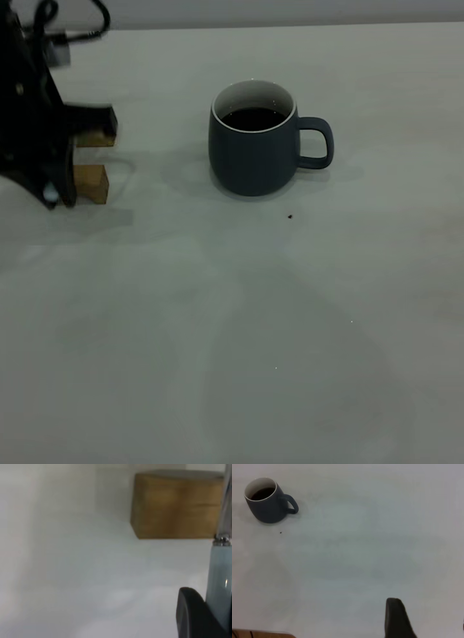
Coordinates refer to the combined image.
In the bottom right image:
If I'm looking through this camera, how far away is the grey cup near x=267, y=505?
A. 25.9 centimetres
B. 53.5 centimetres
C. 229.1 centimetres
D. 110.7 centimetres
B
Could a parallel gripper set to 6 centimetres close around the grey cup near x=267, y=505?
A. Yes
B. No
B
